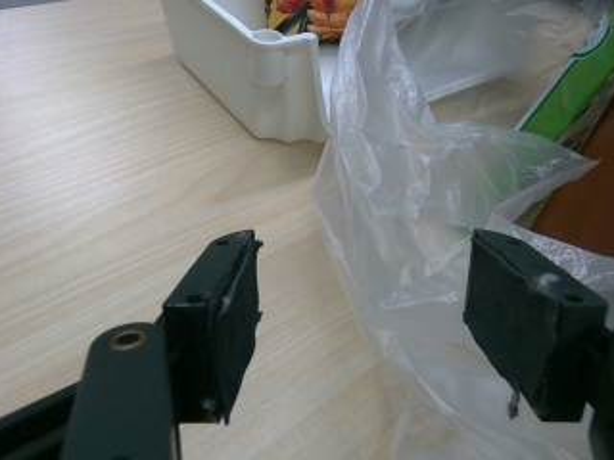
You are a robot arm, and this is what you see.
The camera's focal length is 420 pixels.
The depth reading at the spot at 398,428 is 0.166 m.
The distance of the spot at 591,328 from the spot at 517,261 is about 0.019 m.
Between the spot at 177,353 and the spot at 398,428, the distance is 0.127 m.
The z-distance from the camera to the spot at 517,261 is 0.082 m.
